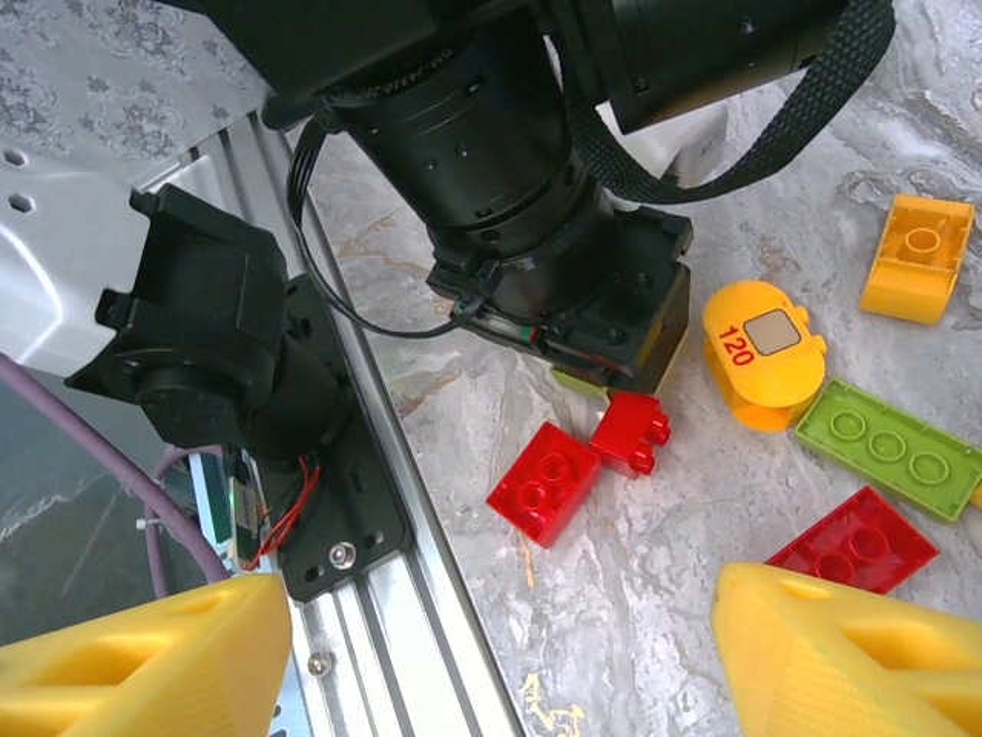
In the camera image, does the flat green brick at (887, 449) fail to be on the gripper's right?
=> no
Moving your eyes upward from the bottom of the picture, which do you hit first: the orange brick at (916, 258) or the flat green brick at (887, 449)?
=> the flat green brick
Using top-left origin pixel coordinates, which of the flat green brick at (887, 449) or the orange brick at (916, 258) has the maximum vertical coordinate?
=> the flat green brick
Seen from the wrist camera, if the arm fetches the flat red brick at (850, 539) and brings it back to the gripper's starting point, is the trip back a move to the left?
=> yes
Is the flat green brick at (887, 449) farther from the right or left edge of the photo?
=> left
